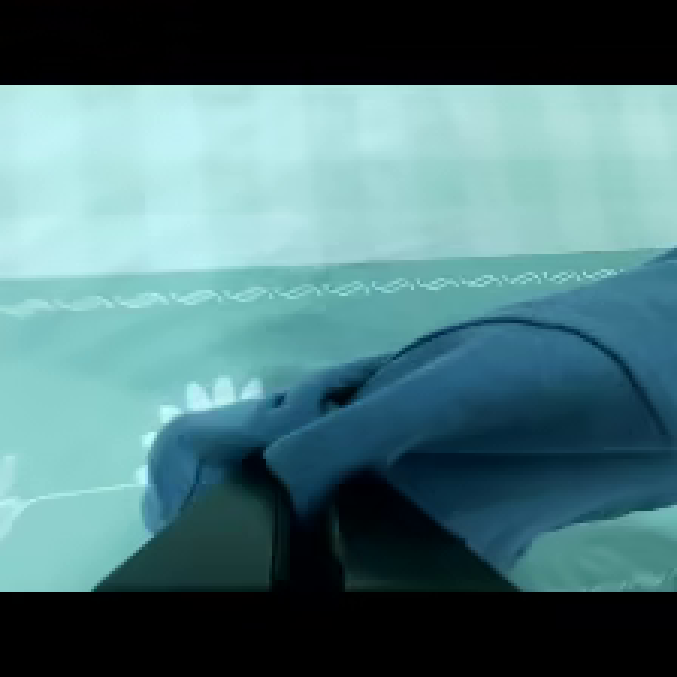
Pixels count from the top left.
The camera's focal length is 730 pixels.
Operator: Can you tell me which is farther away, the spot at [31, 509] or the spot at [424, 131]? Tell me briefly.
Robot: The spot at [424, 131] lies farther out.
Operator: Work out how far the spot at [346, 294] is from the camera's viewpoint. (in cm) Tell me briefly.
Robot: It's about 49.3 cm away.
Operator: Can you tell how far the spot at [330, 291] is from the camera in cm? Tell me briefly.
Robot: 49.0 cm.
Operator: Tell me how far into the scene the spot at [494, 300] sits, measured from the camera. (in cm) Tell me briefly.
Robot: Roughly 52.4 cm from the viewpoint.
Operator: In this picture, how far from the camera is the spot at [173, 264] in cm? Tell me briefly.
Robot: It's 46.3 cm away.
